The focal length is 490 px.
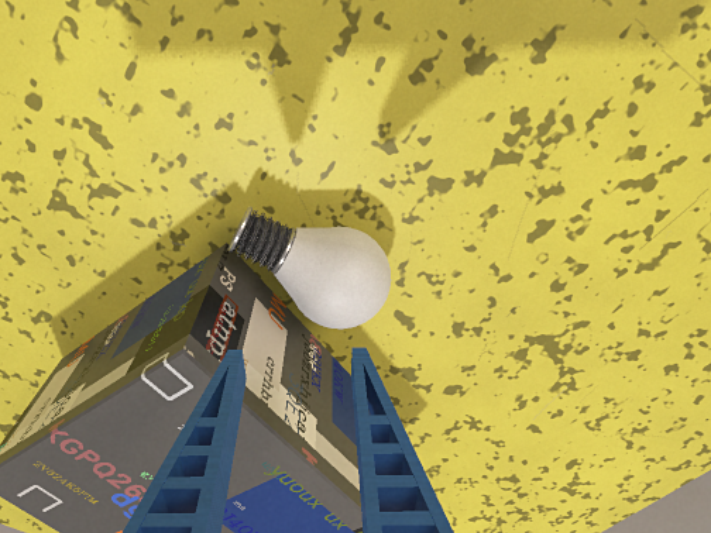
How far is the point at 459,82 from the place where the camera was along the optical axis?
0.151 m

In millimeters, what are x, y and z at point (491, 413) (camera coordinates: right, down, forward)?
(60, 66, 225)

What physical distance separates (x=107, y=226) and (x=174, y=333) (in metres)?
0.061

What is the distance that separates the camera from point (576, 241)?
0.594 feet

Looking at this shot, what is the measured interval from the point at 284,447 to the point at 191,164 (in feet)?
0.316

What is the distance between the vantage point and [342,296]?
14.8 cm

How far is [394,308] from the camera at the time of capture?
0.193 metres

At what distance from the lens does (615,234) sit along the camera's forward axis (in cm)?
18.0

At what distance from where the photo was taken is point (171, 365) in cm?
12.5

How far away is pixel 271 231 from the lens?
153 millimetres

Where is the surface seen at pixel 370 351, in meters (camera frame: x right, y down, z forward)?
(0.005, 0.036, 0.204)

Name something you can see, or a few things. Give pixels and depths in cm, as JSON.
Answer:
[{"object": "box", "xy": [144, 405], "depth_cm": 13.2}, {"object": "bulb", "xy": [319, 268], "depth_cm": 14.9}]

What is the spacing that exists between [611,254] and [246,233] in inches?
5.14

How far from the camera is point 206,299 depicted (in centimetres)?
14.4
